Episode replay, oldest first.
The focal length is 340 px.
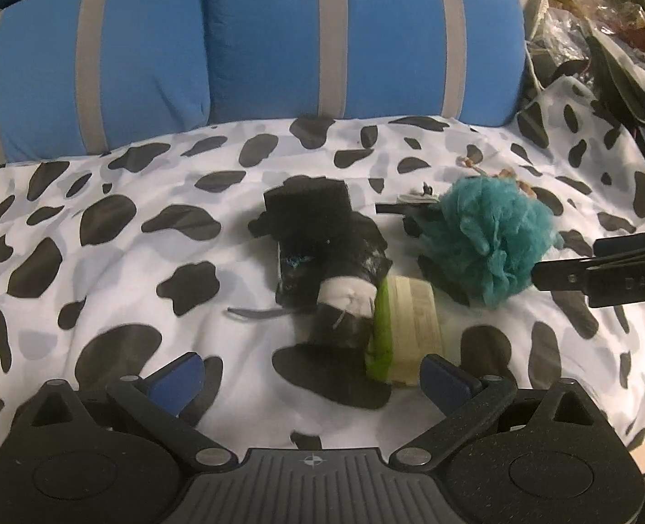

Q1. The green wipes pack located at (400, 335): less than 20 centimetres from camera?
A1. Nope.

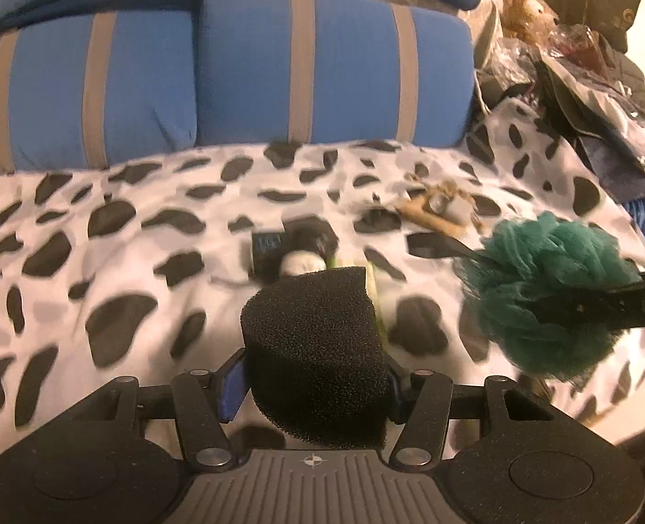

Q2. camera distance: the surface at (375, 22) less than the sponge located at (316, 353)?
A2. Nope.

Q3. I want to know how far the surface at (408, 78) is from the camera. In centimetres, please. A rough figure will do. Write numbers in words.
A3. Sixty centimetres.

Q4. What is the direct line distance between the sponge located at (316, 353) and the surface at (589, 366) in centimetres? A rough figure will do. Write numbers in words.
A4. Sixteen centimetres.

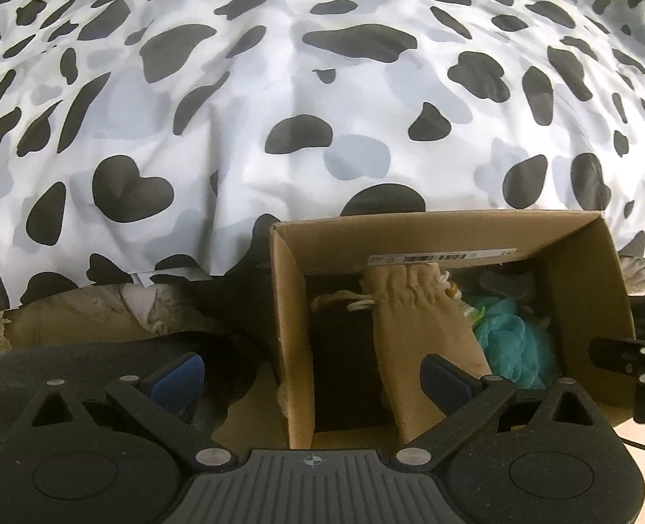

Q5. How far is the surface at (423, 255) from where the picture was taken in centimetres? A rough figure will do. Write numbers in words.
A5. Twenty-four centimetres.

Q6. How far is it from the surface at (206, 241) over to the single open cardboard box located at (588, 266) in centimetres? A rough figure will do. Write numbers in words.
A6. Thirty-two centimetres.

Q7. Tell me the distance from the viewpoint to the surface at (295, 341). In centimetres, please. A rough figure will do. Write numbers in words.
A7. Twenty centimetres.

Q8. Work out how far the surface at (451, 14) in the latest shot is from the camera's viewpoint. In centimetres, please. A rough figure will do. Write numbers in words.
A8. Thirty centimetres.

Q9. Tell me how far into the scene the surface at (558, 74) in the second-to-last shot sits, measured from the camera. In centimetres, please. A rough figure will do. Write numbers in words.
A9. Fifty-nine centimetres.

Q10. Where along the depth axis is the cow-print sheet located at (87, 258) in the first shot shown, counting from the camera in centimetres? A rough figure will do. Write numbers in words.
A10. Twenty-nine centimetres.

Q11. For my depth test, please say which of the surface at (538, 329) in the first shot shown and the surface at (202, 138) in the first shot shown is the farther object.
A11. The surface at (202, 138) in the first shot shown.

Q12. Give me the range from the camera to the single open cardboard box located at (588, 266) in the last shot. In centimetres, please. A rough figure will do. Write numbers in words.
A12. Twenty-two centimetres.

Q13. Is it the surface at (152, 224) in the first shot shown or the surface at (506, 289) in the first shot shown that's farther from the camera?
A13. The surface at (152, 224) in the first shot shown.

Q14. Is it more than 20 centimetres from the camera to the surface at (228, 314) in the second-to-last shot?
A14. Yep.

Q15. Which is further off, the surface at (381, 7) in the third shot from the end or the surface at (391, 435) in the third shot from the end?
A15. The surface at (381, 7) in the third shot from the end.

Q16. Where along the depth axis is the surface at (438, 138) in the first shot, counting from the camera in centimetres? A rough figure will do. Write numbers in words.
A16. Forty-eight centimetres.

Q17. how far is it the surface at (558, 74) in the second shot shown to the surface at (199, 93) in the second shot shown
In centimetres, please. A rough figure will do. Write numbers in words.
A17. Eighty-two centimetres.

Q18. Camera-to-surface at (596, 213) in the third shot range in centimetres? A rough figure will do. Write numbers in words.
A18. Twenty centimetres.

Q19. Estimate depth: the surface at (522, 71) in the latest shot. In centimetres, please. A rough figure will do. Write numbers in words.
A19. Twenty-seven centimetres.

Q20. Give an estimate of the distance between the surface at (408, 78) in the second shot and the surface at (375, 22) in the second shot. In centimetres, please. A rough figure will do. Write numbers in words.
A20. Fourteen centimetres.

